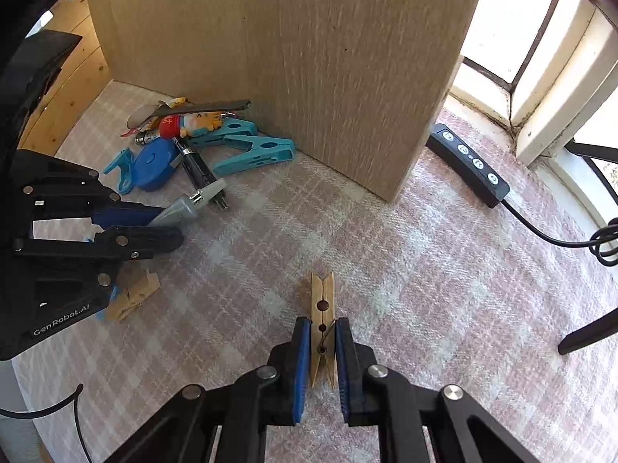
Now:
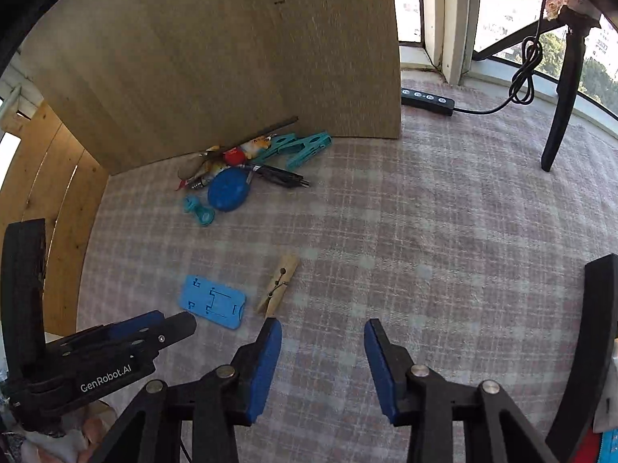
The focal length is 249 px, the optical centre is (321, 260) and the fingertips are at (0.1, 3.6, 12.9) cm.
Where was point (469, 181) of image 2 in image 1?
[449, 328]
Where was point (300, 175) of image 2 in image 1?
[222, 188]
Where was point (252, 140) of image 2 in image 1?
[197, 113]
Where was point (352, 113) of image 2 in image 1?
[334, 133]
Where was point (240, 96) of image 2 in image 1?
[214, 48]
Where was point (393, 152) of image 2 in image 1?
[365, 221]
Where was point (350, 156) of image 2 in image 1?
[302, 193]
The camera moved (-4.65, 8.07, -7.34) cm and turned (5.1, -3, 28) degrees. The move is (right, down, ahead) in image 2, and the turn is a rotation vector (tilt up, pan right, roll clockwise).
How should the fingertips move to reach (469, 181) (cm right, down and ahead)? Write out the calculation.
In image 1: (449, 328)
Lens distortion: too large to triangulate
Estimated depth ≈ 18.5 cm
Right of the camera ≈ 13.2 cm
Down from the camera ≈ -7.0 cm
From the fingertips = (right, down, depth) - fingertips = (13.2, -7.0, 18.5) - (0.1, 3.6, 12.9) = (13.1, -10.6, 5.6) cm
Is that point where the fingertips would close? no
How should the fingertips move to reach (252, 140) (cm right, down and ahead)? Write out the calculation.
In image 1: (197, 113)
Lens distortion: too large to triangulate
Estimated depth ≈ 23.3 cm
Right of the camera ≈ -7.2 cm
Down from the camera ≈ -12.6 cm
From the fingertips = (right, down, depth) - fingertips = (-7.2, -12.6, 23.3) - (0.1, 3.6, 12.9) = (-7.3, -16.2, 10.4) cm
Is that point where the fingertips would close? no
